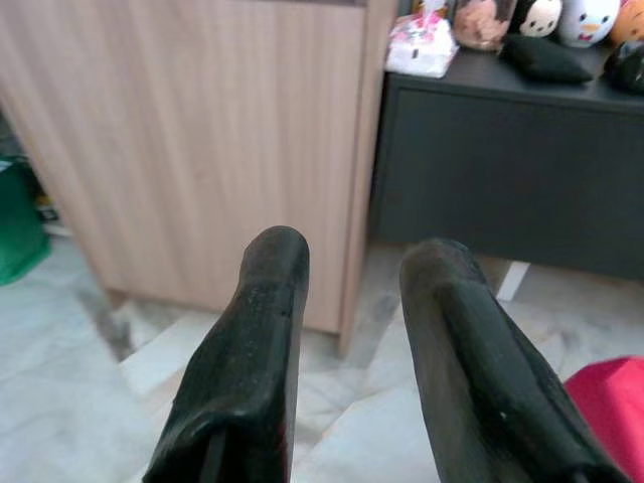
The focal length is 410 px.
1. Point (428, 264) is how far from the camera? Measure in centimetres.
about 8.9 cm
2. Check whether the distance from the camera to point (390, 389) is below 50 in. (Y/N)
Y
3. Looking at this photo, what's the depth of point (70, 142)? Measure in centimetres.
about 66.7 cm
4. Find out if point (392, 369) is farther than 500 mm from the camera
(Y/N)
Y
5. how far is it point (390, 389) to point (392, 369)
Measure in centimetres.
about 4.9 cm
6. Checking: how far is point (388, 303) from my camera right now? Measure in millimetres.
about 1047 mm
